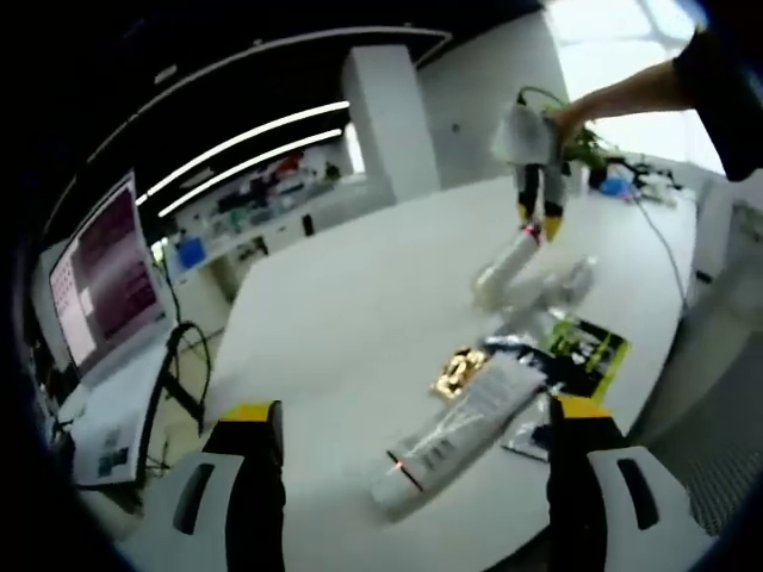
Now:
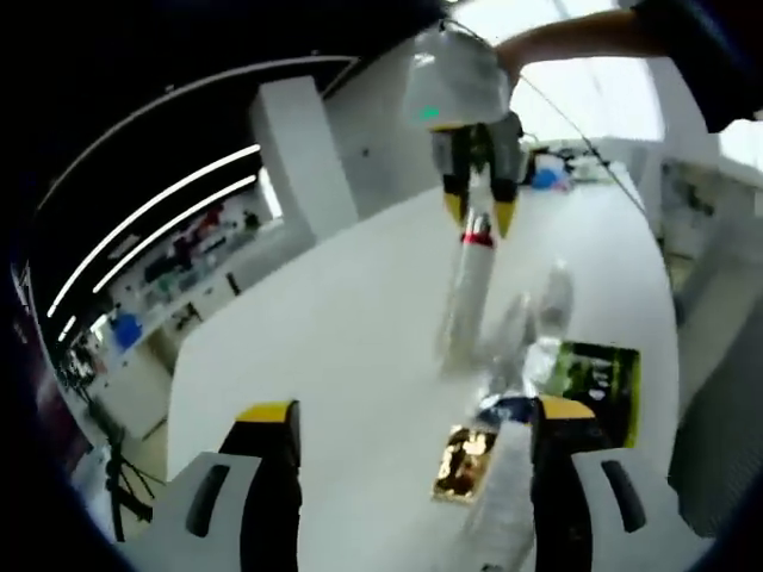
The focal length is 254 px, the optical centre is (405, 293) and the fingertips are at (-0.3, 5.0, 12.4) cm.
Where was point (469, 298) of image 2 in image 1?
[505, 270]
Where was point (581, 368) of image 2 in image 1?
[572, 337]
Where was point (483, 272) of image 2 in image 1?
[524, 257]
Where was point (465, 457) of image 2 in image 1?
[461, 365]
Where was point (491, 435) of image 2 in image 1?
[485, 358]
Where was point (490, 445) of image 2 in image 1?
[483, 362]
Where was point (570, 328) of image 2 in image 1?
[578, 307]
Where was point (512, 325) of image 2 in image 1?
[531, 292]
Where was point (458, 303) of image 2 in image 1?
[496, 269]
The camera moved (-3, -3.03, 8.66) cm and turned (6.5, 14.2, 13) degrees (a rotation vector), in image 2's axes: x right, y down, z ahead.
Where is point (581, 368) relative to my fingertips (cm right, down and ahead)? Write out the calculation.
In image 1: (572, 337)
Lens distortion: too large to triangulate
Depth: about 19.1 cm
Right of the camera: about 16.8 cm
Down from the camera: about 7.2 cm
From the fingertips = (right, down, depth) - fingertips = (16.8, 7.2, 19.1) - (-0.3, 5.0, 12.4) = (17.1, 2.2, 6.7) cm
Between the fingers? no
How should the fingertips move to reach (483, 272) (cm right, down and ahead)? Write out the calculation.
In image 1: (524, 257)
Lens distortion: too large to triangulate
Depth: about 24.2 cm
Right of the camera: about 7.7 cm
Down from the camera: about -2.1 cm
From the fingertips = (right, down, depth) - fingertips = (7.7, -2.1, 24.2) - (-0.3, 5.0, 12.4) = (8.0, -7.1, 11.8) cm
Between the fingers? no
